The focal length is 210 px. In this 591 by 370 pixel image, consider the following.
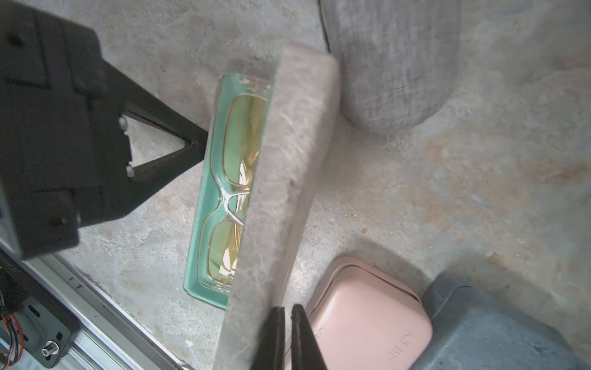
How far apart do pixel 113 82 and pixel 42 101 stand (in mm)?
33

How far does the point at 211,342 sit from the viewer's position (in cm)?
20.1

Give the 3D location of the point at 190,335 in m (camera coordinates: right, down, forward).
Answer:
(-0.097, 0.132, 0.204)

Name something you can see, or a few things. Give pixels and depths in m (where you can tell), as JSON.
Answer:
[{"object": "glasses case", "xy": [205, 224]}, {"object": "blue-grey case", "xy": [496, 327], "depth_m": 0.117}, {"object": "marble-patterned lid", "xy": [281, 192]}, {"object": "pink case", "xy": [368, 320], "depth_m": 0.135}, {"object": "grey fabric case", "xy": [390, 64], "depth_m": 0.095}]

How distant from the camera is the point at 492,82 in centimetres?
13.1

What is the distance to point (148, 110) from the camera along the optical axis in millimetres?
112

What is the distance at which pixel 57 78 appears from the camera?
7.2cm

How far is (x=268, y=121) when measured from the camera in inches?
2.68

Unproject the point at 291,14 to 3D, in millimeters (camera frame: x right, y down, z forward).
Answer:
(3, -113, 142)

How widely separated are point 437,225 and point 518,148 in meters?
0.066

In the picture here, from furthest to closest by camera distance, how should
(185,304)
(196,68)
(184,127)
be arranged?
1. (185,304)
2. (196,68)
3. (184,127)

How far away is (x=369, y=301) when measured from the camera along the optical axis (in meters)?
0.133

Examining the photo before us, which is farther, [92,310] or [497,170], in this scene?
[92,310]

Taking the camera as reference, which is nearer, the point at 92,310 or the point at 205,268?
the point at 205,268

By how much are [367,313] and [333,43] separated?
0.483 ft

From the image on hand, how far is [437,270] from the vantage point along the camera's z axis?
0.155 meters

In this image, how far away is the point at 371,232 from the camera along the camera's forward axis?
15.9cm

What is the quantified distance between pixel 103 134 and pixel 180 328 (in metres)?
0.190
